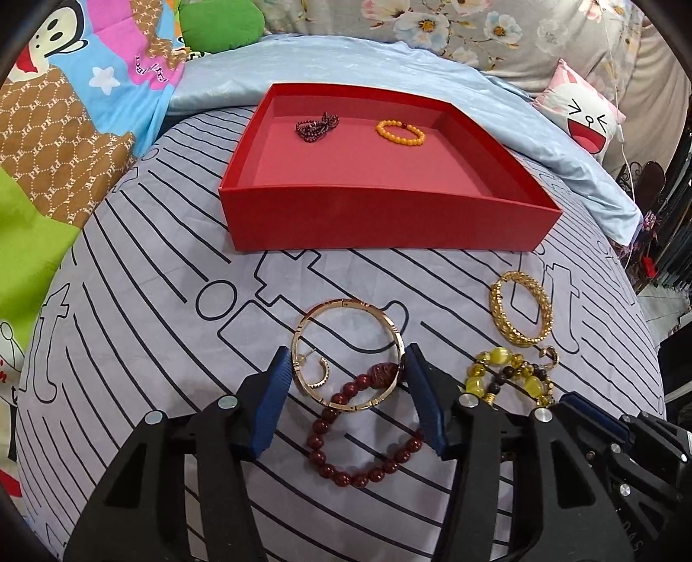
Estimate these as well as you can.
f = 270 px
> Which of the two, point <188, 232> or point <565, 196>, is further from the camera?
Point <565, 196>
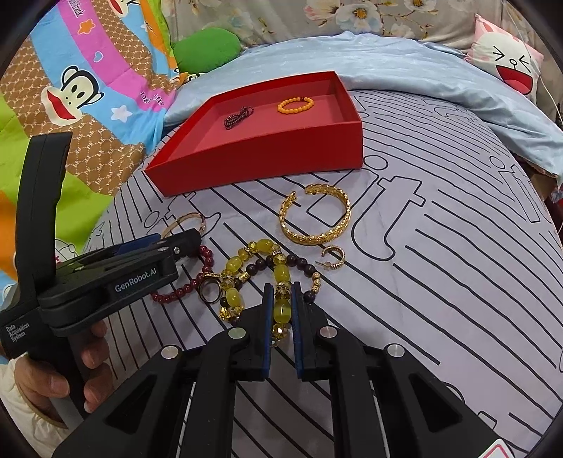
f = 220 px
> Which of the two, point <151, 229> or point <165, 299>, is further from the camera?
Point <151, 229>
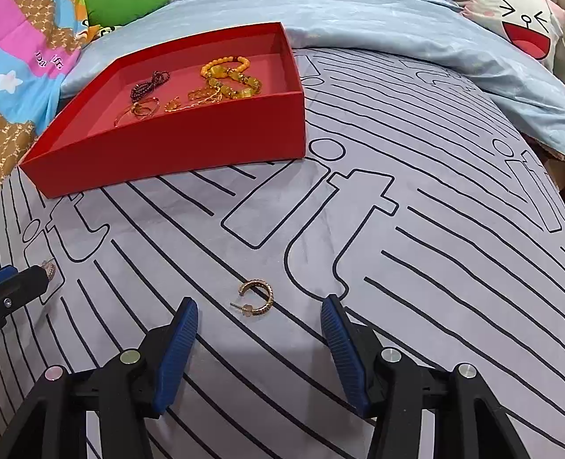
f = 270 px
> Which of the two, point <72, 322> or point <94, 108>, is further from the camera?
Point <94, 108>
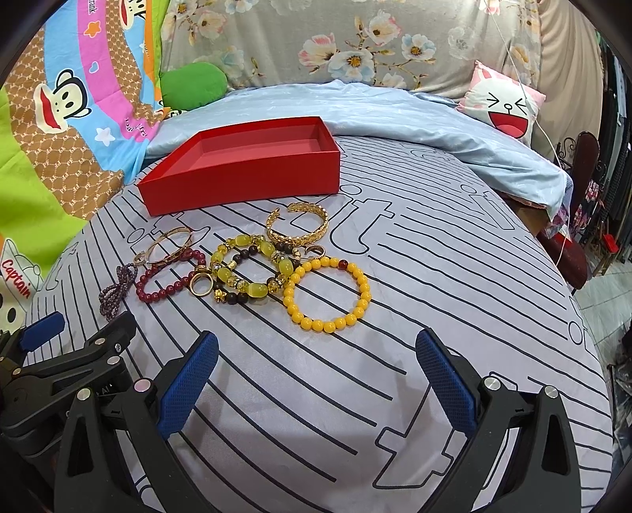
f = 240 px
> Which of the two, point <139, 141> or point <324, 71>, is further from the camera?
Point <324, 71>
